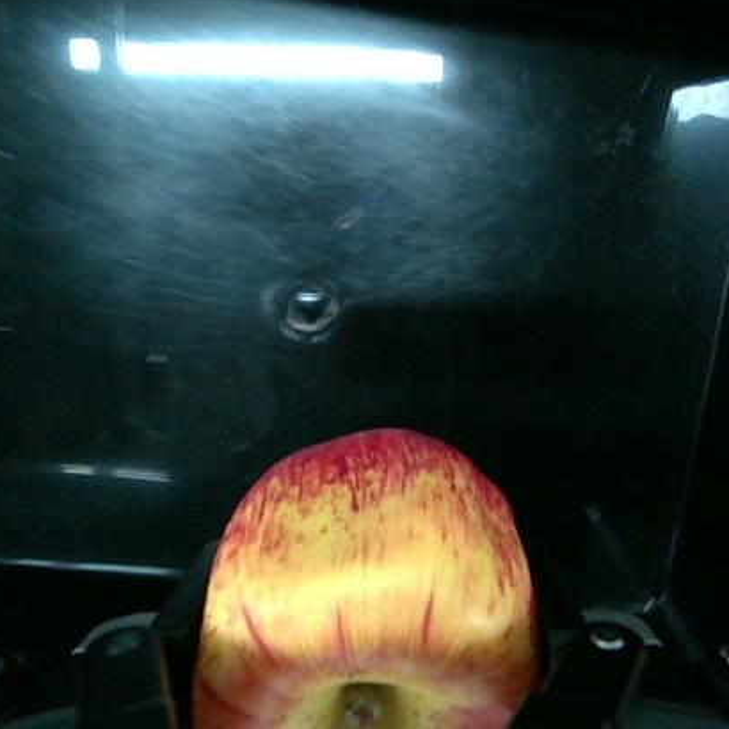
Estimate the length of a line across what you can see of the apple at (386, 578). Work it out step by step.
Real size ≈ 5.7 cm
Endpoints: (210, 578), (528, 578)
Size in pixels = 528 − 210 = 318 px
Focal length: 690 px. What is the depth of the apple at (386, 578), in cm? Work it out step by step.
Distance = focal length × real size ÷ size in pixels = 690 × 5.7 ÷ 318 = 12.4 cm
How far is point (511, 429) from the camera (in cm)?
25.4
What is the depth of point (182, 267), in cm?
23.7
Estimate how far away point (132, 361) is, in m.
0.243
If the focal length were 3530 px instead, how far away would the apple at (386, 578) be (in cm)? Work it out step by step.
Distance = focal length × real size ÷ size in pixels = 3530 × 5.7 ÷ 318 = 63.3 cm
